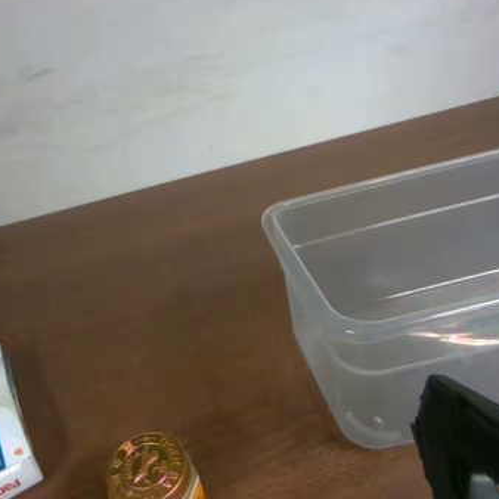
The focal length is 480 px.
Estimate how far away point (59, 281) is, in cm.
47.5
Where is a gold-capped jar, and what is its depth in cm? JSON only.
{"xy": [151, 474], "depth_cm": 21.8}
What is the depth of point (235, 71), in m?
0.588
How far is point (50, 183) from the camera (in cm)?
61.1
